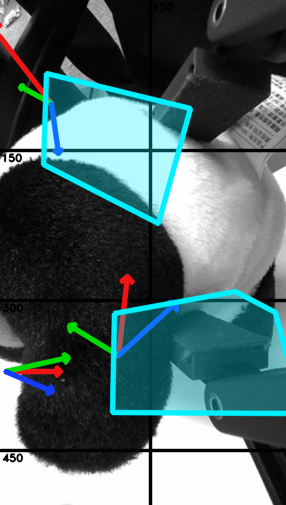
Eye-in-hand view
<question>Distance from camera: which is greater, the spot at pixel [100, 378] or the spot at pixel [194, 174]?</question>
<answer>spot at pixel [194, 174]</answer>
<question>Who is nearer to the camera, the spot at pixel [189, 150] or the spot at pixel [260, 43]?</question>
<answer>spot at pixel [260, 43]</answer>
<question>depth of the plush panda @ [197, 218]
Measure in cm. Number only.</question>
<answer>9.7</answer>
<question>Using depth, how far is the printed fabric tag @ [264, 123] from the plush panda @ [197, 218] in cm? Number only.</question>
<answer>3.7</answer>
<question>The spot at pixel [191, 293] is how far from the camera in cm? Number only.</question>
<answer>9.5</answer>
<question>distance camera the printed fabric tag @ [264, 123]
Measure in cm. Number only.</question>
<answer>8.0</answer>
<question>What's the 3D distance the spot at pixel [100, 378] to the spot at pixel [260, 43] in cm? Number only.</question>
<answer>9.5</answer>
